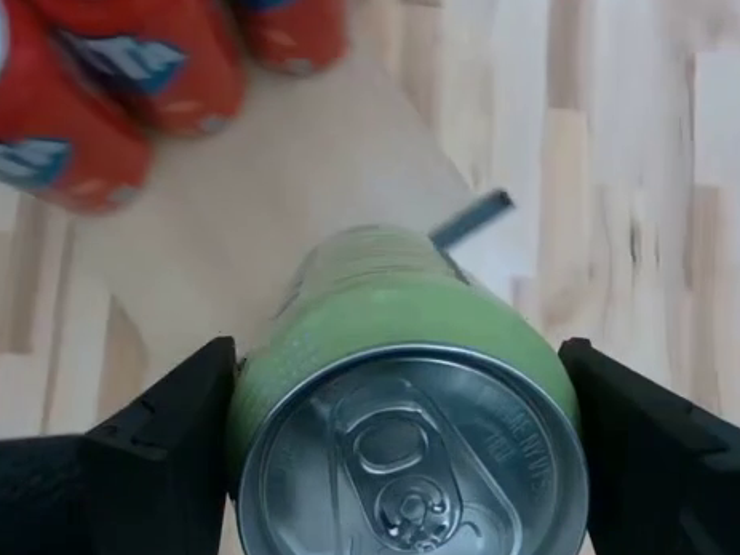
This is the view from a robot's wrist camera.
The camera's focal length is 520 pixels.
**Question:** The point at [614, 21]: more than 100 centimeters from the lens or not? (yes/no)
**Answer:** no

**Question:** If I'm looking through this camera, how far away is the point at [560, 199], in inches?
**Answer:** The point at [560, 199] sits about 17.6 inches away.

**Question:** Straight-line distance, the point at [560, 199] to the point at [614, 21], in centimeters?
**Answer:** The distance is about 18.3 centimeters.

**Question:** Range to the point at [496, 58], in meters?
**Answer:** Close to 0.469 meters.

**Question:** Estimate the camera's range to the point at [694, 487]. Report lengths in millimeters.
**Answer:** The point at [694, 487] sits about 61 millimeters away.

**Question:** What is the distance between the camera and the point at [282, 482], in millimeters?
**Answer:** 79 millimeters from the camera.

